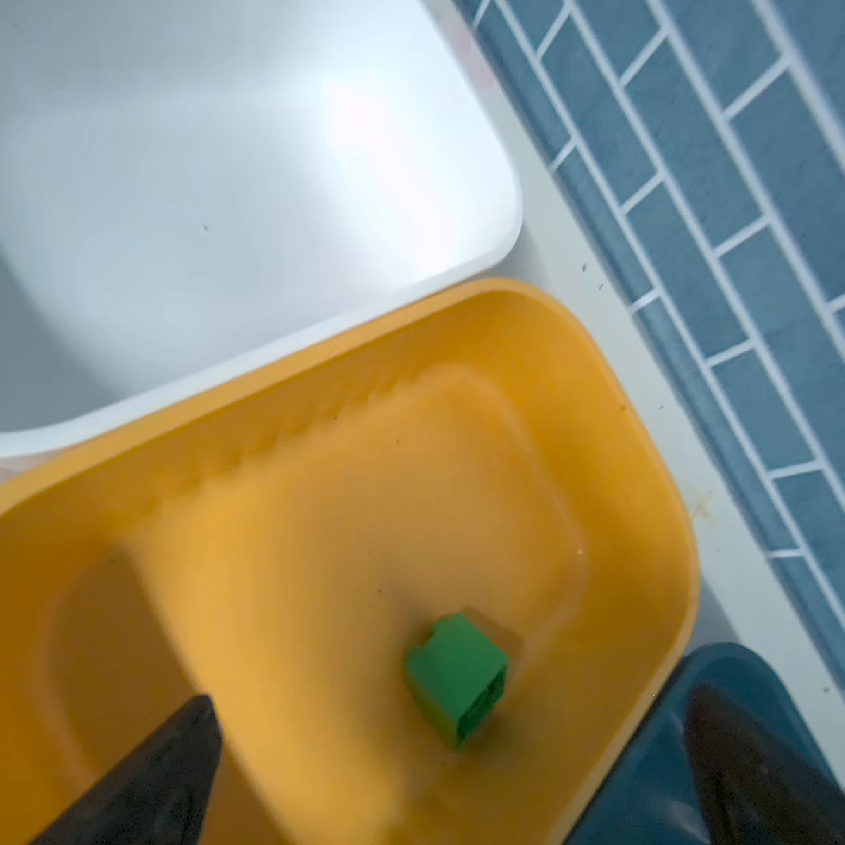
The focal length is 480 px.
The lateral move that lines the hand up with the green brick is 0.6 cm right.
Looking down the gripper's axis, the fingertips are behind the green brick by 6.5 cm.
